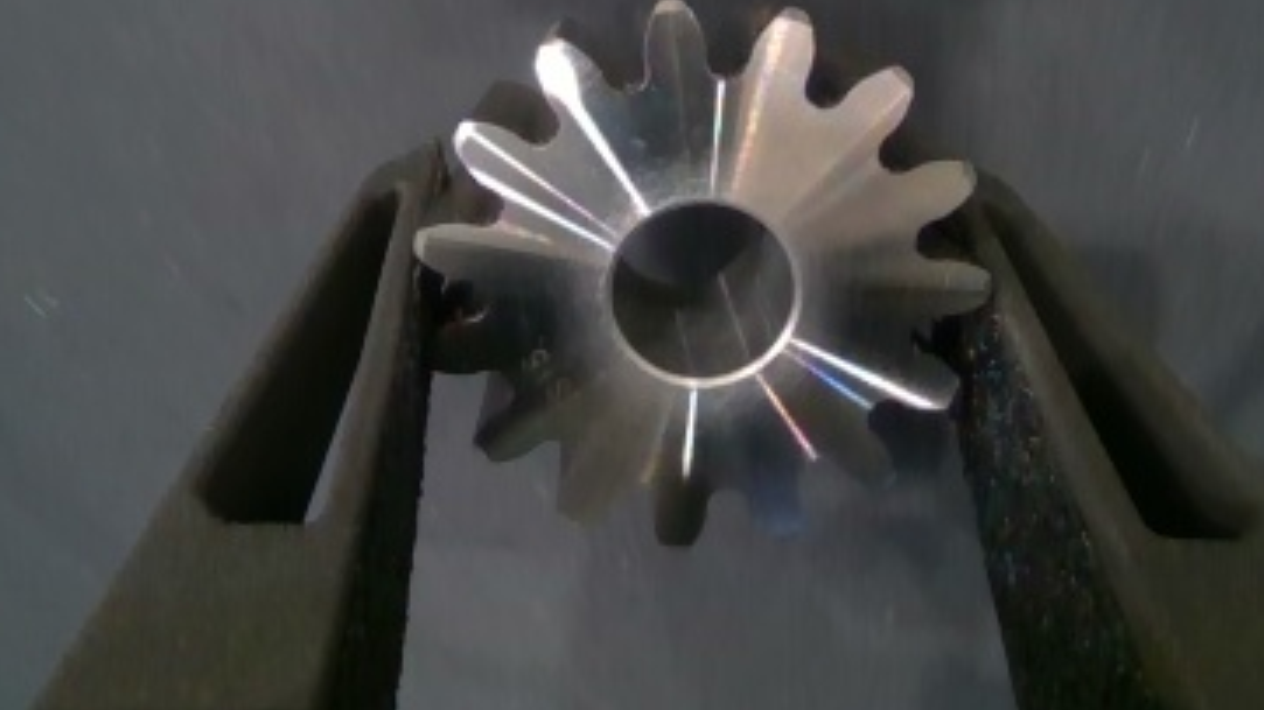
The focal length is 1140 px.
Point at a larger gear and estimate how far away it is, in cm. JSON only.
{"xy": [674, 208], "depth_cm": 11.3}
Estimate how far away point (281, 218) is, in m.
0.163
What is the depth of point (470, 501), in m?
0.174
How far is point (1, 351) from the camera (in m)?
0.173
